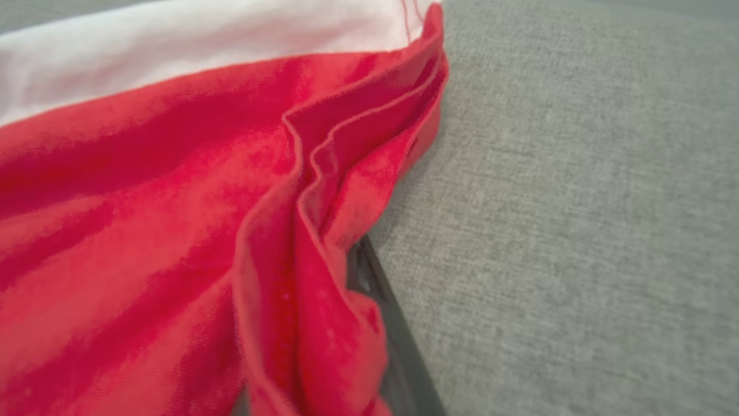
As seen in the photo, which lies farther from the camera: the spot at column 493, row 103 or the spot at column 379, row 159?
The spot at column 493, row 103
Give me the range from the camera to the spot at column 107, row 343. I need it in cm.
7.6 centimeters
How far back from the lens is the spot at column 529, row 352? I need it in cm.
8.1 centimeters
How far apart are the spot at column 486, row 225 and the spot at column 505, row 183 in real space, point to point? I need it in cm.
1.4 centimeters
Find the depth of the spot at column 505, row 183. I need it in cm.
10.4 centimeters
